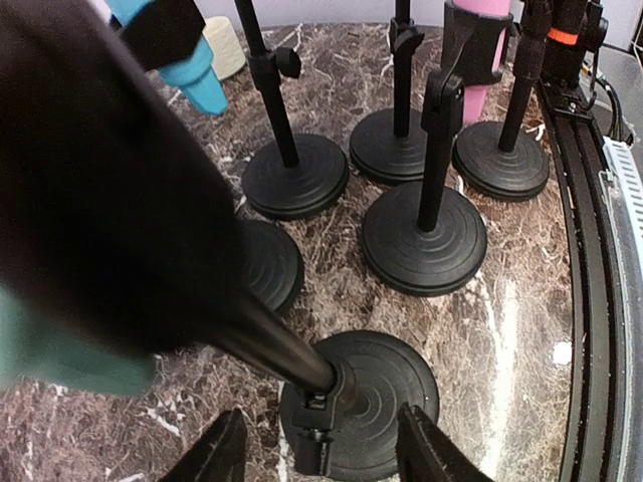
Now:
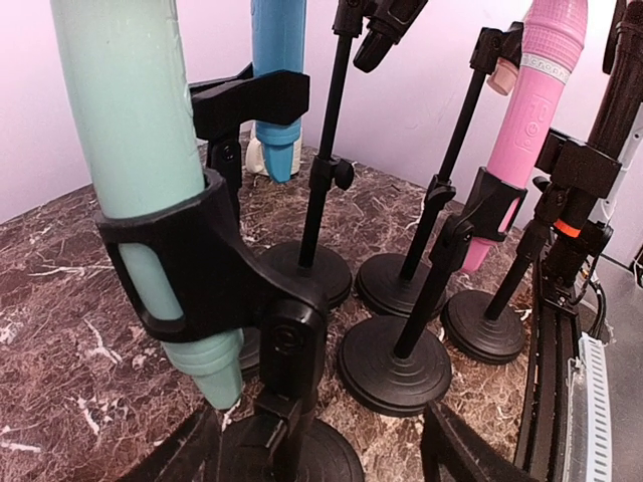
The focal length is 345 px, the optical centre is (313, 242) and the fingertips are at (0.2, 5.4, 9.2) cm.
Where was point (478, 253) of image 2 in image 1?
[476, 101]
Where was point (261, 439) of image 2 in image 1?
[311, 467]
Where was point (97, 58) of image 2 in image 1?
out of view
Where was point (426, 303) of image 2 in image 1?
[436, 167]
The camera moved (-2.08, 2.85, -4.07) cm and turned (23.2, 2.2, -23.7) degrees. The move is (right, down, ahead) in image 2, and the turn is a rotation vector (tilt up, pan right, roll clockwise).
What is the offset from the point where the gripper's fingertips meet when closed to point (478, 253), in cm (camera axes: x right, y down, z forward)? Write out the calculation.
Match in image 1: (476, 101)
Lens distortion: too large to triangulate
Depth ≈ 24.4 cm
Right of the camera ≈ 12.7 cm
Down from the camera ≈ 0.9 cm
From the fingertips = (right, down, depth) - fingertips = (12.7, 0.9, 24.4) - (0.2, 5.4, 9.2) = (12.5, -4.5, 15.2) cm
Between the fingers? no
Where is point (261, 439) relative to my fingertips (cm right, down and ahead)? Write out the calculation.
Match in image 1: (311, 467)
Lens distortion: large, but it mostly cancels out here
Corrected for the turn = (311, 467) rotated by (-23.2, -2.2, 23.7) degrees = (120, 718)
Parallax in y = 718 - 439 = 279 px
Pixels from centre = 718 - 242 = 476 px
Depth = (focal length × move down - pixels from centre × move ahead) / parallax = (345 × 2.85 - 476 × (-4.07)) / 279 = (983.25 - (-1937.32)) / 279 = 2920.57 / 279 = 10.5 cm
Right of the camera ≈ -1.8 cm
Down from the camera ≈ 6.8 cm
From the fingertips = (right, down, depth) - fingertips = (-1.8, 6.8, 10.5) - (0.2, 5.4, 9.2) = (-2.0, 1.4, 1.3) cm
Between the fingers? maybe
